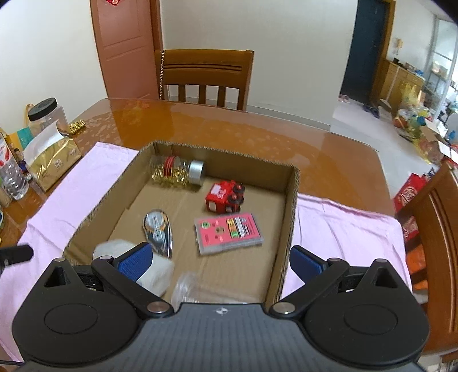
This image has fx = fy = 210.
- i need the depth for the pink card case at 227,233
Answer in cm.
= 27.9
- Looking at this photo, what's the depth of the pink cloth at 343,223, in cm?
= 31.8
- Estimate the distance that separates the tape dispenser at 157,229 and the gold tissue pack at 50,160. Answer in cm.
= 32.4
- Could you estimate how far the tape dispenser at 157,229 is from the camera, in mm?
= 279
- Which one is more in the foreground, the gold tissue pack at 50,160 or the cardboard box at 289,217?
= cardboard box
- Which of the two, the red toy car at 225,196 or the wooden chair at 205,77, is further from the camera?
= wooden chair
